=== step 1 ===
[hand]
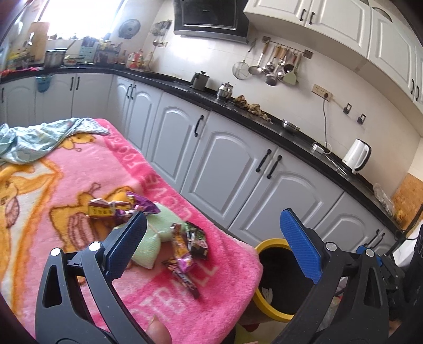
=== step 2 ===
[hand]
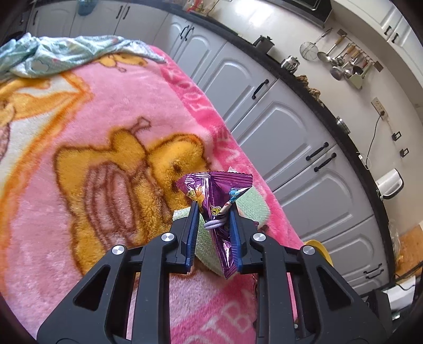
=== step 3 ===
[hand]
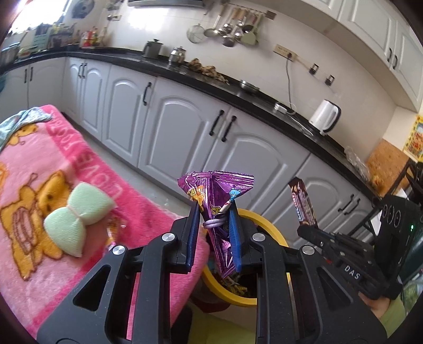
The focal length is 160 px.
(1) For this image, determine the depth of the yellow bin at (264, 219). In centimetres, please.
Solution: ~45.6cm
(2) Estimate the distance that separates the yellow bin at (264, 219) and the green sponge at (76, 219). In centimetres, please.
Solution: ~46.5cm
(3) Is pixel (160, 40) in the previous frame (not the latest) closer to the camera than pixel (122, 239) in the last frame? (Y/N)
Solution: N
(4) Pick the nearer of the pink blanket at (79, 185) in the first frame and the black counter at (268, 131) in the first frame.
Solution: The pink blanket
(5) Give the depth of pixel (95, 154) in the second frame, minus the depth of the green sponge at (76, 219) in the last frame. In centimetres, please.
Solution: -2.3cm
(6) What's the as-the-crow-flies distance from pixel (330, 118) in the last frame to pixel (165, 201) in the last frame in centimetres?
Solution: ~117.7cm
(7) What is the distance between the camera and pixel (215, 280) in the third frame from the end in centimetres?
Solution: ~23.3cm
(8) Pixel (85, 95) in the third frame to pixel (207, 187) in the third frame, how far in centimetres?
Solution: ~136.5cm
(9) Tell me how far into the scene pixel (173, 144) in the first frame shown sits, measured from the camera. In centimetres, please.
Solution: ~102.3cm
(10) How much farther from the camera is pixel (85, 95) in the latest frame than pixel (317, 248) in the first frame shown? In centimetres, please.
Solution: 82.0cm
